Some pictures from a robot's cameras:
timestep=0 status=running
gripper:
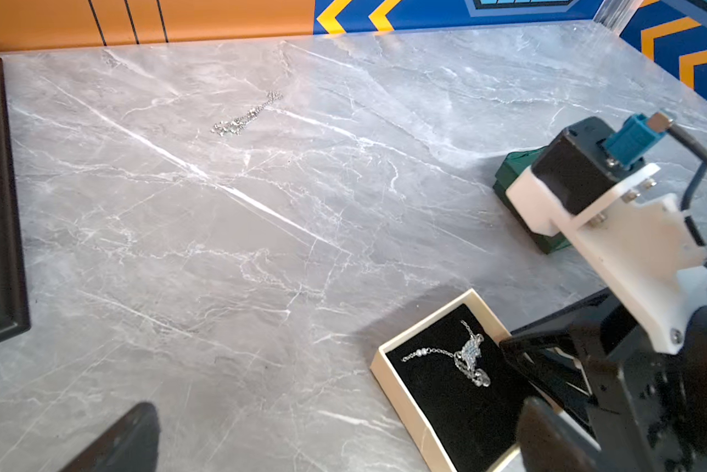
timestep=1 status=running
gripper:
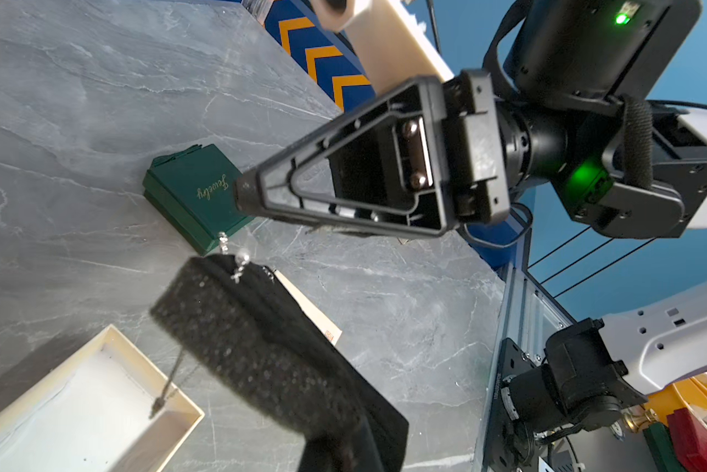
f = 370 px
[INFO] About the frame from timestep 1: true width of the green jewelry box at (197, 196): 0.097 metres
